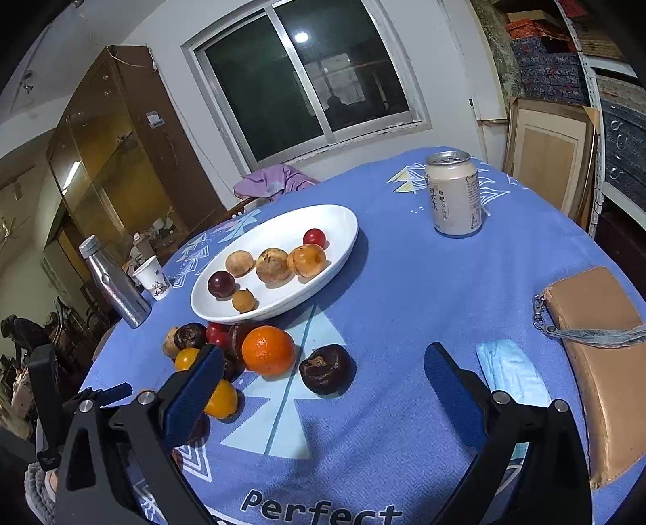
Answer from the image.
Operator: Sweeping the gripper from the image's left edge toward its right edge, which object does it meet first, the dark wrinkled fruit located at (327, 370) or the folded face mask located at (513, 376)?
Robot: the dark wrinkled fruit
Operator: Moving a pointer rightward across the image, is the folded face mask located at (513, 376) reached after the dark wrinkled fruit located at (327, 370)?
Robot: yes
Operator: For a time-of-flight sensor at the lens, would the dark wrinkled fruit located at (327, 370) or the folded face mask located at (513, 376) return its echo earlier? Answer the dark wrinkled fruit located at (327, 370) or the folded face mask located at (513, 376).
Robot: the folded face mask
